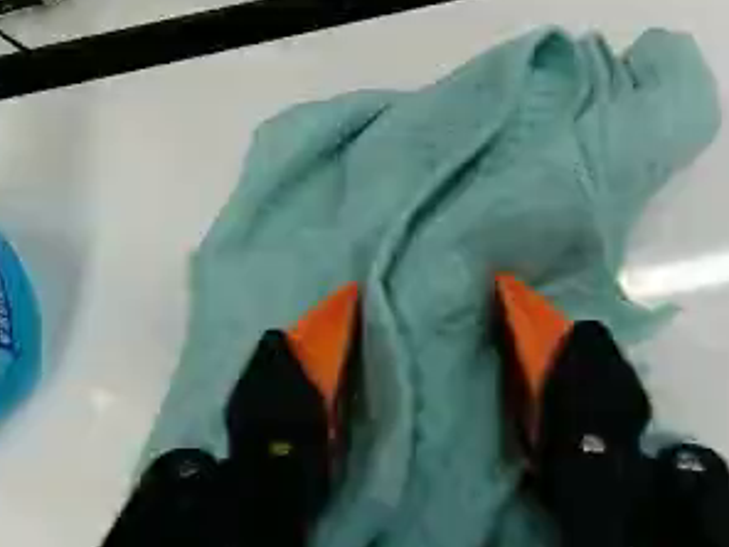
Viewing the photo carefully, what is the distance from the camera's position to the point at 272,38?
0.298 m

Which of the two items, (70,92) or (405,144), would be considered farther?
(70,92)

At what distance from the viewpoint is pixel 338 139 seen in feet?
0.727

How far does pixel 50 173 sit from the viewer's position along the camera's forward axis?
0.910 ft

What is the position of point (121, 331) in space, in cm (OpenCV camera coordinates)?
(-9.1, 2.1, 23.6)

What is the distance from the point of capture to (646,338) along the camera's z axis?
0.646 ft

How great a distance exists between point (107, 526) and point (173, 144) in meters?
0.155

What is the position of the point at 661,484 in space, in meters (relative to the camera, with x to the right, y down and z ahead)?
(0.060, 0.042, 0.118)

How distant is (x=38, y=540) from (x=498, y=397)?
155 millimetres

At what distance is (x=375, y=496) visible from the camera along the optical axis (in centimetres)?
15.2

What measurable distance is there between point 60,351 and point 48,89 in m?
0.155

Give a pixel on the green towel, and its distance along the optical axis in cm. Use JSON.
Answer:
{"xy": [459, 186], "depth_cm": 19.4}

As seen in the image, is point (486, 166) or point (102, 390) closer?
point (486, 166)

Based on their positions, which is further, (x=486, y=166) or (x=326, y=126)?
(x=326, y=126)

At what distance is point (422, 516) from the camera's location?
0.156 meters

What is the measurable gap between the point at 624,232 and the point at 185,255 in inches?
6.75

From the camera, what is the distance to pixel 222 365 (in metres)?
0.195

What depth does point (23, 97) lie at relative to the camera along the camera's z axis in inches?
11.93
